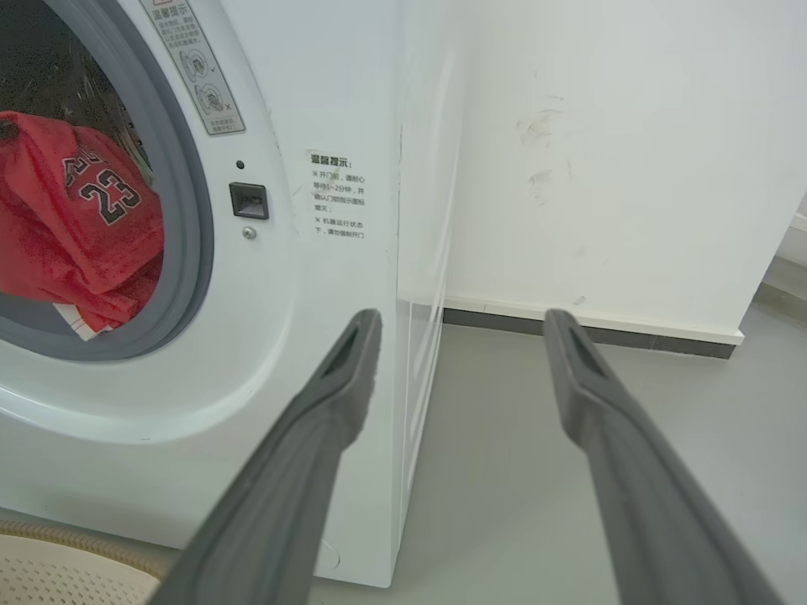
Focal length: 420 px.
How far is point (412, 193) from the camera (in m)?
0.281
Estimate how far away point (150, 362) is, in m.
0.355
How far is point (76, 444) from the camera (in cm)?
39.6
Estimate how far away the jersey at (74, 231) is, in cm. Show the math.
Actual span ≈ 16.3 cm
Opposite edges: (35, 116), (108, 329)
Span in pixels = √((108 − 35)² + (329 − 116)²) = 225 px
Depth = focal length × actual span / span in pixels = 420 × 16.3 / 225 = 30.4 cm
